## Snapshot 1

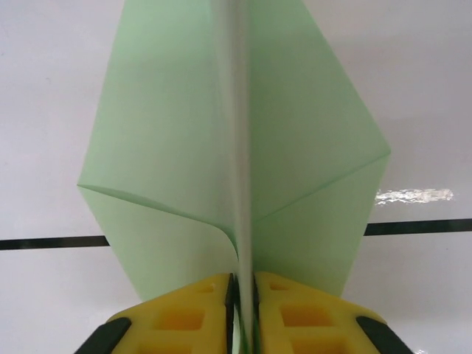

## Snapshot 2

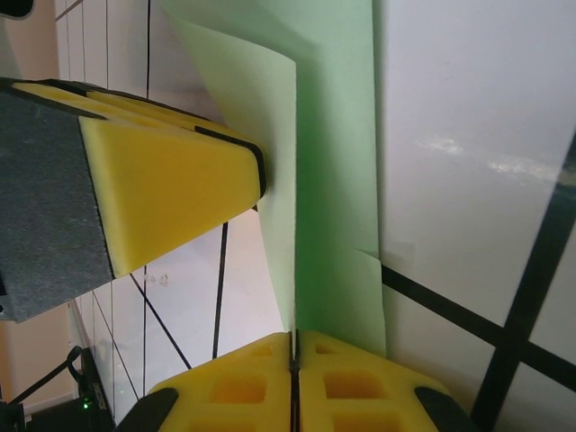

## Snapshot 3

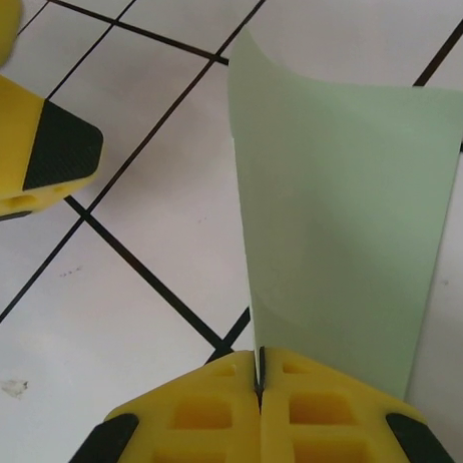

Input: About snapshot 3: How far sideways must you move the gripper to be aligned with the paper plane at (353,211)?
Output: 0.032 meters to the right
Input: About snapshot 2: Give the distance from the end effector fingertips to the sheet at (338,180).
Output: 0.046 meters
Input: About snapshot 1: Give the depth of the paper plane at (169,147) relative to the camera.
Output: 0.096 meters
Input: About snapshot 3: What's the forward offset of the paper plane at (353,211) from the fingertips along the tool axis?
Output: 0.053 meters
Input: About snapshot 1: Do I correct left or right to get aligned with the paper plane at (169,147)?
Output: left
